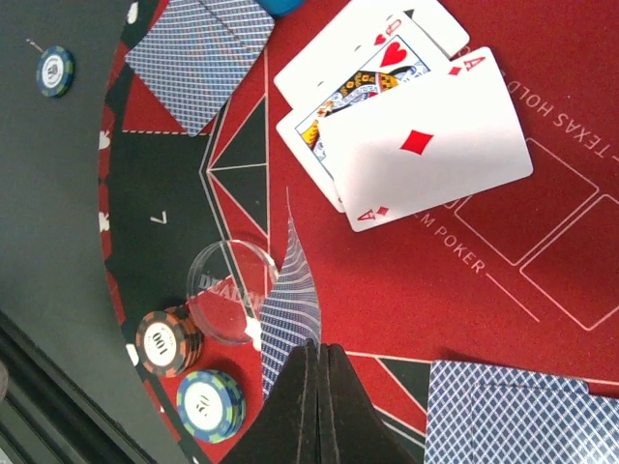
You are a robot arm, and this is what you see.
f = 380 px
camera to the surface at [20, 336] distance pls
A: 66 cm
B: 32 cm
B
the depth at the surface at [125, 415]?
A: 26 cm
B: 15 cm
A
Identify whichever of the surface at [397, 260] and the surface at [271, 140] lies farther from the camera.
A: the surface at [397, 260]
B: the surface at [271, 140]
B
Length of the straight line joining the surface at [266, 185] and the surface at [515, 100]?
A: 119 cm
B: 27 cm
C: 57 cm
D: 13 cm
D
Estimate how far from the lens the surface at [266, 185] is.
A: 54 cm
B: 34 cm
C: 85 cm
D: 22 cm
D
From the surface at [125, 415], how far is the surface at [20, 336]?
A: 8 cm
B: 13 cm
B
